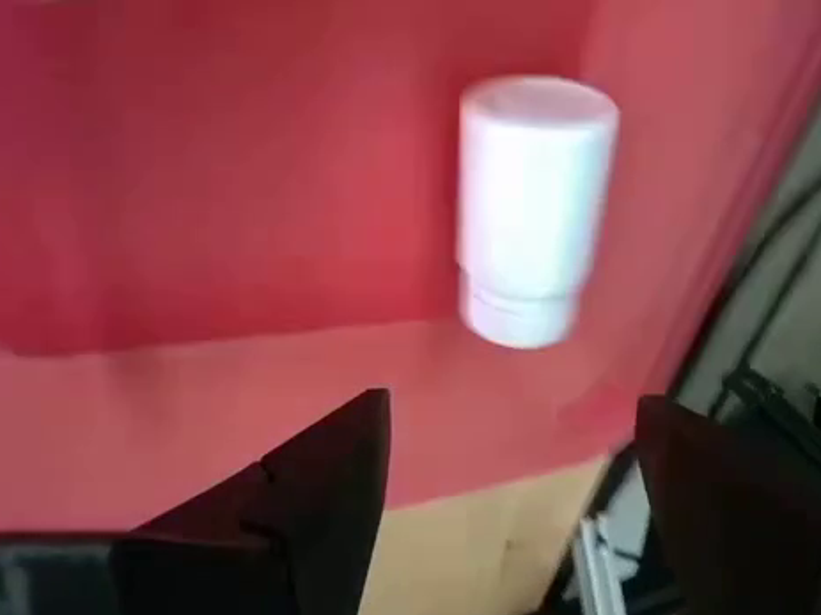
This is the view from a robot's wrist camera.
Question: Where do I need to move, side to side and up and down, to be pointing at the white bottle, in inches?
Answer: Right 0.2 inches and up 1.3 inches

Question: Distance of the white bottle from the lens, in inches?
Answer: 6.0 inches

